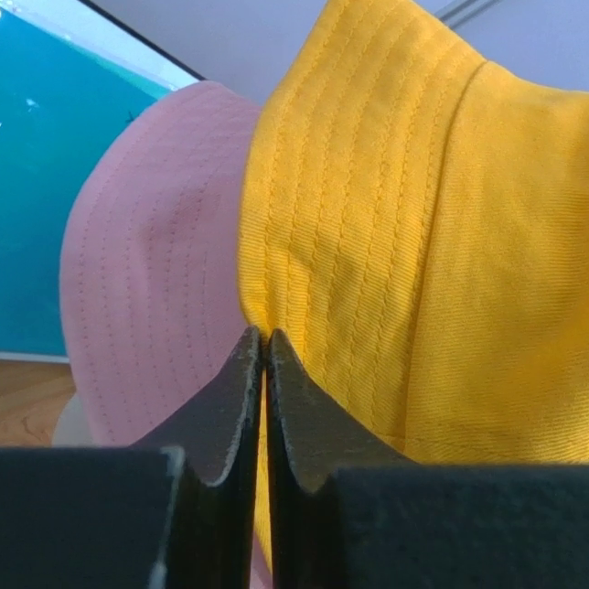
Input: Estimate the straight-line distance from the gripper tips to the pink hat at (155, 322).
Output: 4.7 centimetres
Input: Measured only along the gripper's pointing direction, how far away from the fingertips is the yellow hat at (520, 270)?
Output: 2.1 centimetres
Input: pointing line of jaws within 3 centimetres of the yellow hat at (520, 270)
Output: no
